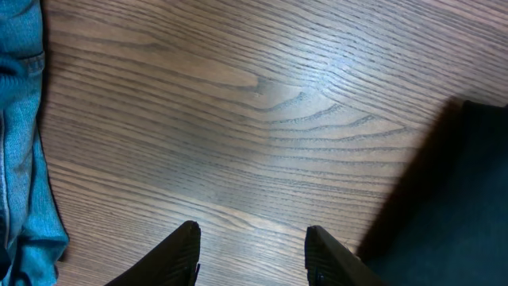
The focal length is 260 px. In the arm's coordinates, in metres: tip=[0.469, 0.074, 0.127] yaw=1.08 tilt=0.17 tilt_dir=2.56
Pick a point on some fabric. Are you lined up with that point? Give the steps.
Fabric: at (34, 239)
Going straight down, the gripper lands at: (251, 138)
Error right in the picture ≈ -0.207 m
Error up in the picture ≈ -0.099 m
Picture right, in the arm's axes = (cos(yaw), sin(yaw)) = (cos(1.08), sin(1.08)) = (0.471, 0.882)
Picture up, in the arm's axes = (-sin(yaw), cos(yaw)) = (-0.882, 0.471)
Move = error right × picture right + error up × picture up = -0.207 × (0.471, 0.882) + (-0.099) × (-0.882, 0.471) = (-0.010, -0.229) m
New position = tip + move = (0.469, 0.074) + (-0.010, -0.229) = (0.459, -0.155) m
Length of the move = √((-0.010)² + (-0.229)²) = 0.229 m
Lined up (within 0.02 m)? 0.229 ≥ 0.02, so no
